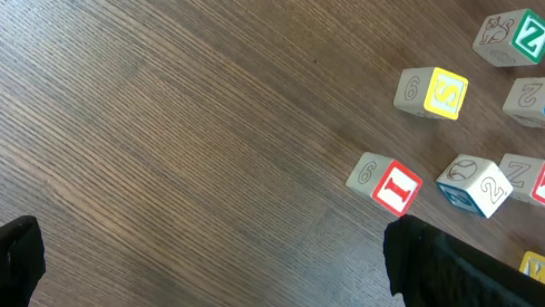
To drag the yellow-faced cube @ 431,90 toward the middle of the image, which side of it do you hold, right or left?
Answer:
Left.
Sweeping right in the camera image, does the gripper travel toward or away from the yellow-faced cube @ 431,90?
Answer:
Toward.
